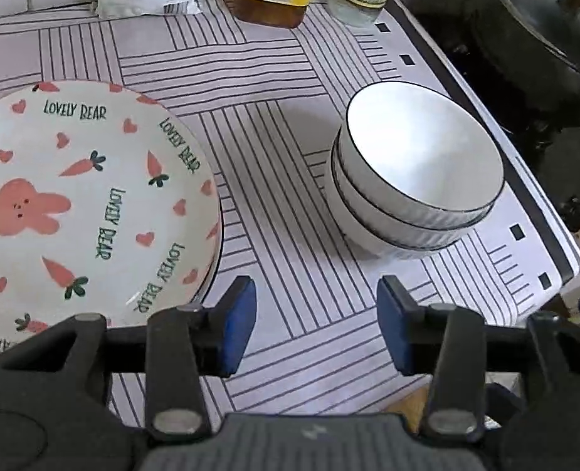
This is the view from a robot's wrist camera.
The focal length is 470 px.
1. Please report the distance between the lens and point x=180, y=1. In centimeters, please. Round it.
39 cm.
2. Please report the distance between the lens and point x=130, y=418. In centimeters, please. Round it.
26 cm.
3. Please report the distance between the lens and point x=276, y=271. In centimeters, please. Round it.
33 cm.
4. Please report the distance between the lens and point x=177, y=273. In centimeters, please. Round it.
27 cm.
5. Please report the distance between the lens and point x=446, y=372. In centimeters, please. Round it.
7 cm.
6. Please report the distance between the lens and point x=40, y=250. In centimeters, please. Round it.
27 cm.
